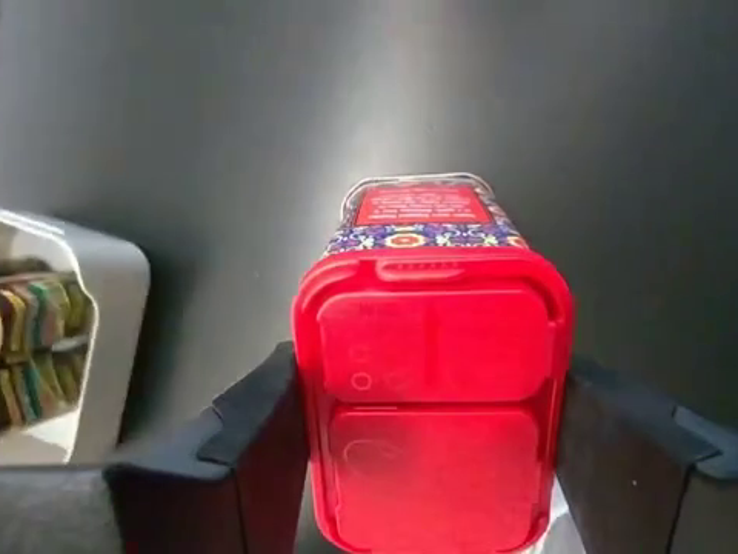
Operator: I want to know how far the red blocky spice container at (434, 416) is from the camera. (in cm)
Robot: 8.9 centimetres.
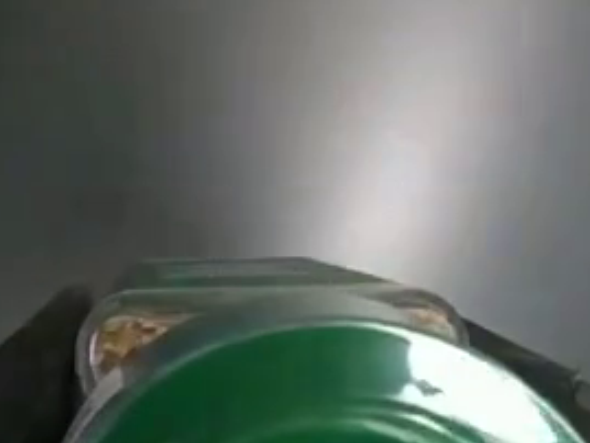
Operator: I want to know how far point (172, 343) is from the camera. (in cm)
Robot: 6.8 centimetres.
